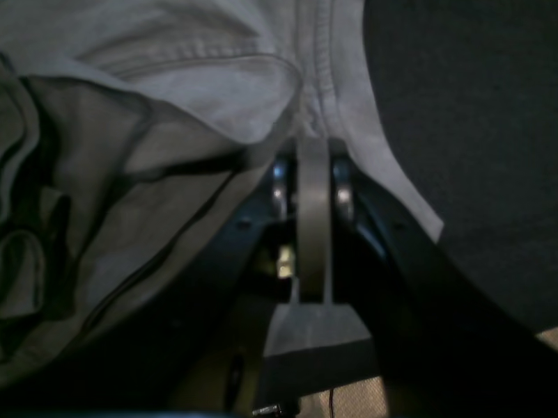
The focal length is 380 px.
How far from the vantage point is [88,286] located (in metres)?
0.199

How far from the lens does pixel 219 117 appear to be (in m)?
0.180

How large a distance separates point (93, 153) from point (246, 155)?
0.067 metres

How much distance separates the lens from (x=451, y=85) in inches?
7.67

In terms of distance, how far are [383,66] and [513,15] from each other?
0.079m

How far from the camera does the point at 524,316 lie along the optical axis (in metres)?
0.189

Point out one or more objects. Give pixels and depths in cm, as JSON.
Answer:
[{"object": "T-shirt", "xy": [187, 85], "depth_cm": 19.1}]

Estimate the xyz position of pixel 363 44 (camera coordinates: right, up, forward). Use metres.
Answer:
(0.046, 0.089, 0.198)

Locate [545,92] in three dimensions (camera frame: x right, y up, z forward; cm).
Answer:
(14.5, 6.3, 19.1)

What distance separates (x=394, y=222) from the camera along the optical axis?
3.11 inches

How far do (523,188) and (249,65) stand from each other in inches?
6.16

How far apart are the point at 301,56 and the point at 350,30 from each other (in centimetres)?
2.9

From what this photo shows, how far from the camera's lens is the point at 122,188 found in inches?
7.86

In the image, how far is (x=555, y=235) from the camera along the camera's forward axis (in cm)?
18.9

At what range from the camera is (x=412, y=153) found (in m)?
0.195
